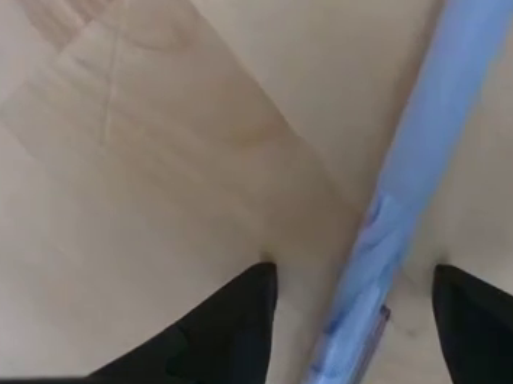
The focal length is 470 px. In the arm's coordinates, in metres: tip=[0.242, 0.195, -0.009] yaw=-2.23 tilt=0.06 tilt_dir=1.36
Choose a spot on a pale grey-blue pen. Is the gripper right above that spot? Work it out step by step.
Pale grey-blue pen: pixel (420, 170)
Spot straight below the gripper: (350, 281)
Offset right in the image ~ 0.012 m
Offset up in the image ~ 0.030 m
Image right, in the arm's axes = (cos(yaw), sin(yaw)) = (cos(-2.23), sin(-2.23)) = (-0.612, -0.790)
Image up, in the arm's axes = (-sin(yaw), cos(yaw)) = (0.790, -0.612)
Move = offset right * image right + offset up * image up = 0.012 * (-0.612, -0.790) + 0.030 * (0.790, -0.612) = (0.016, -0.028) m
New position = tip + move = (0.242, 0.195) + (0.016, -0.028) = (0.258, 0.167) m
Length of the move = sqrt(0.016**2 + (-0.028)**2) = 0.032 m
Lined up (within 0.02 m)? 0.032 >= 0.02, so no
